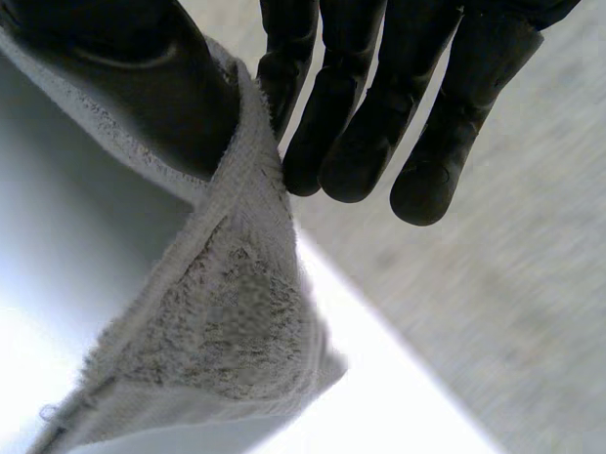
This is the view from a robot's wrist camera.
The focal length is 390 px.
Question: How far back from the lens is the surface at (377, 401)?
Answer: That's 46.4 centimeters.

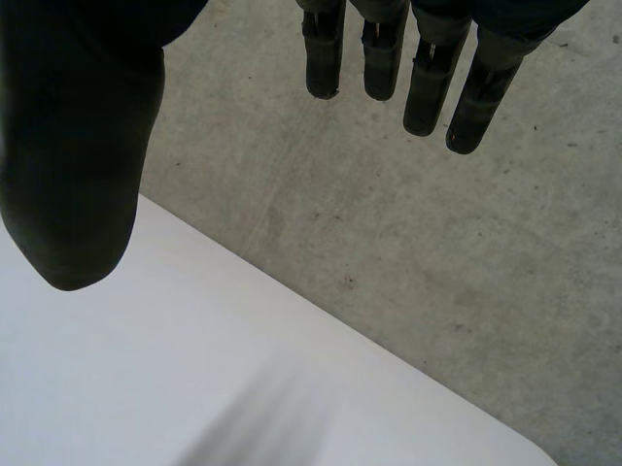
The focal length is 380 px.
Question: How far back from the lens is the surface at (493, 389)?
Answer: That's 65.2 centimeters.

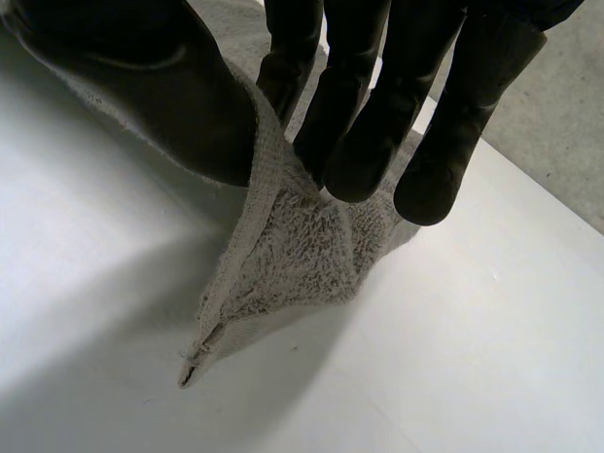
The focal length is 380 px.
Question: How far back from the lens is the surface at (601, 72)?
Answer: That's 49.8 centimeters.

